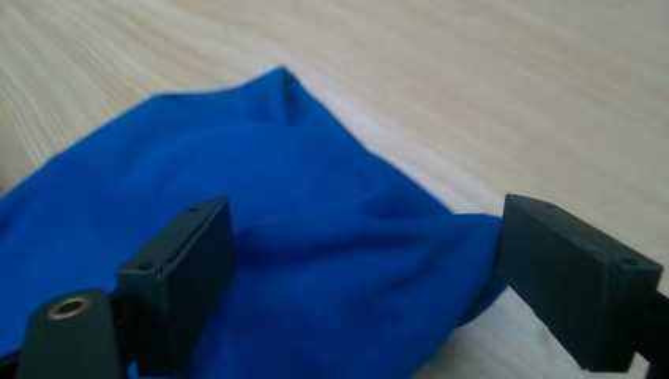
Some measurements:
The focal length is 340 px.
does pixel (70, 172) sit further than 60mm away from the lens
yes

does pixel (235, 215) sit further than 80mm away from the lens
yes

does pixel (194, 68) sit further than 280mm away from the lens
no

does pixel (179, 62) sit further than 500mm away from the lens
no

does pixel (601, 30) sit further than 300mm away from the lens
no

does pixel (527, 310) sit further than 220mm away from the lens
no

